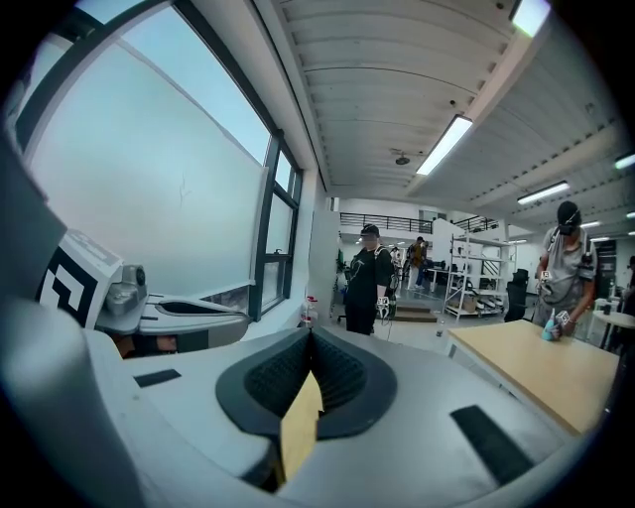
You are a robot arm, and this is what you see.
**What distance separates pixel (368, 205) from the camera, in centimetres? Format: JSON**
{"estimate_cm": 470.8}

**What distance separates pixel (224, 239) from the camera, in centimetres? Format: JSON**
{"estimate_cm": 104.6}

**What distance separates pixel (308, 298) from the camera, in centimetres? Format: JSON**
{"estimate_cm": 208.2}

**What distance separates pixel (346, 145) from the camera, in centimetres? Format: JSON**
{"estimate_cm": 195.8}

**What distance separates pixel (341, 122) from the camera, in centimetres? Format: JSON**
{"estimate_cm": 151.7}

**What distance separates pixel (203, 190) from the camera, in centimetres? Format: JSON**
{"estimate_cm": 79.5}

